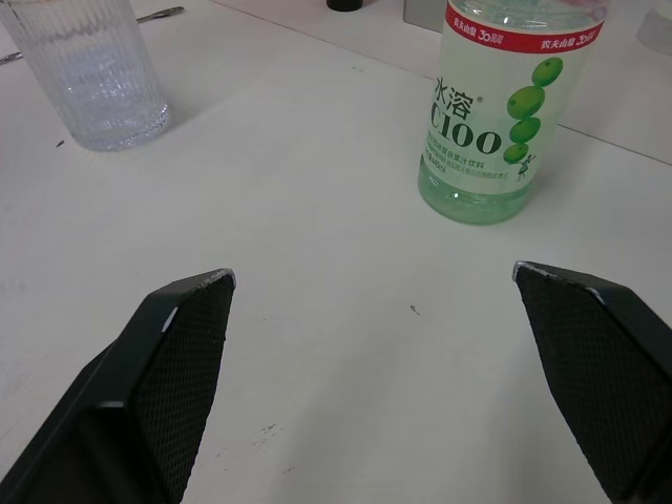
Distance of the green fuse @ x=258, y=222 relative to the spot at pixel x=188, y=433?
I don't see the green fuse anywhere in the frame.

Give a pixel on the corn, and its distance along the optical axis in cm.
I can't find the corn in this picture.

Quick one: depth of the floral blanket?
I don't see a floral blanket.

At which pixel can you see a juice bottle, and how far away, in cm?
x=499, y=126, 18.1 centimetres

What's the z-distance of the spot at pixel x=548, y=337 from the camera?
I'd say 8.8 centimetres.

